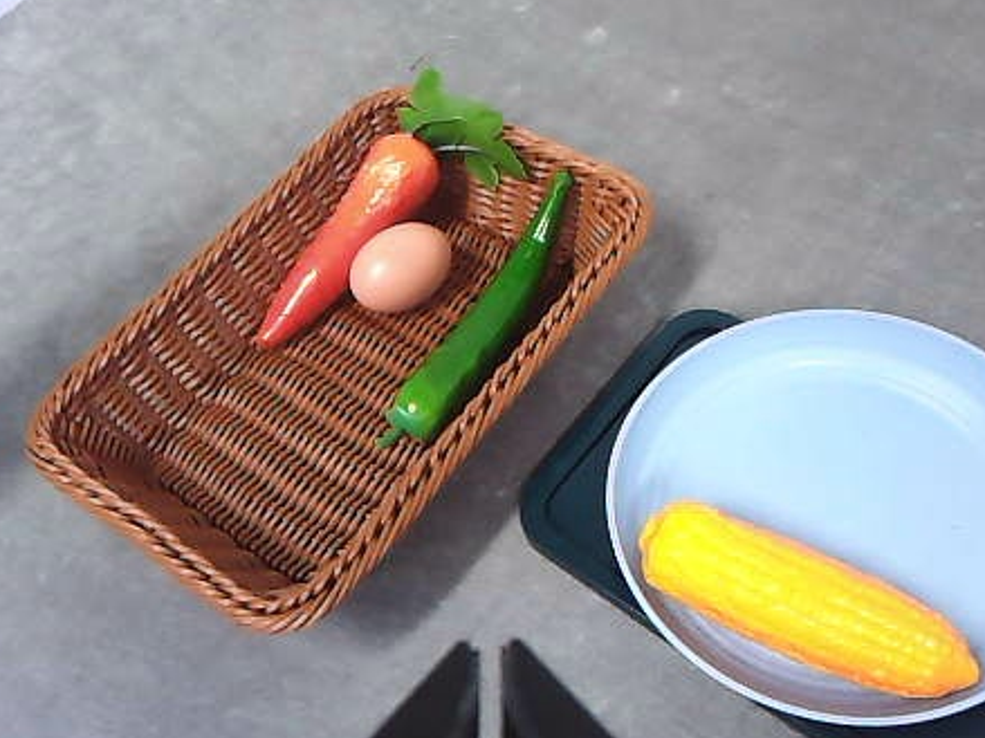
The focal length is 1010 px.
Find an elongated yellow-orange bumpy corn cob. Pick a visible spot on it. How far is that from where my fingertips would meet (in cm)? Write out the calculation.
Where the fingertips would meet: at (492, 670), depth ≈ 12.3 cm
Elongated yellow-orange bumpy corn cob: at (811, 600), depth ≈ 40.0 cm
Forward = object depth − fingertip depth = 40.0 − 12.3 = 27.7 cm
Right of the fingertips ≈ 12.8 cm
Down from the fingertips ≈ 3.9 cm
Total distance = √(forward² + right² + down²) = √(27.7² + 12.8² + 3.9²) = 30.8 cm
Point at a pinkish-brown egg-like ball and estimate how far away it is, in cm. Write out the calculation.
Location: (400, 270)
Edge pixels: (351, 268), (449, 268)
Size in the image = 449 − 351 = 98 px
Actual size ≈ 5.2 cm
Distance from the camera = focal length × actual size / size in the image = 1010 × 5.2 / 98 = 53.6 cm
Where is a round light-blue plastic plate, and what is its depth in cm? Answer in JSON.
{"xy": [871, 431], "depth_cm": 47.6}
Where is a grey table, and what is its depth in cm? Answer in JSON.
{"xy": [88, 723], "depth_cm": 47.0}
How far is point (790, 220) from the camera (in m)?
0.562
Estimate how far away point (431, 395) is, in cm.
48.2
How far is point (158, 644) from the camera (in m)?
0.485
